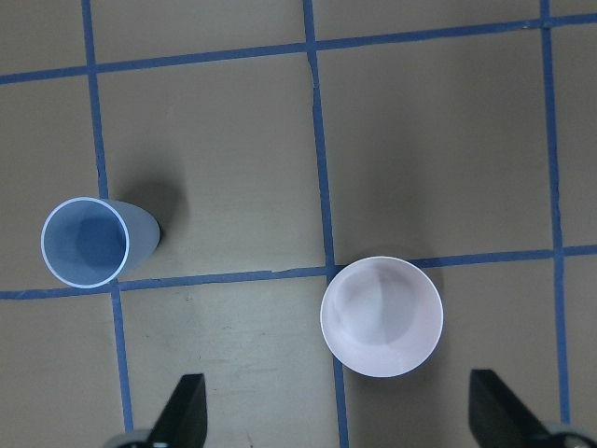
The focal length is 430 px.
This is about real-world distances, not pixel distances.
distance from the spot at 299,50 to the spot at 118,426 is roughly 45.9 cm
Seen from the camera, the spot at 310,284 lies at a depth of 46.8 cm.
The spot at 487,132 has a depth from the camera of 45.0 cm.
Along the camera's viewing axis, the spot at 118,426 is 48.7 cm out.
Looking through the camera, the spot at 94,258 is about 43.5 cm away.
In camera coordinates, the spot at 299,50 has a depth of 45.4 cm.
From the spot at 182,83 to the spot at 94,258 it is 20.3 cm.
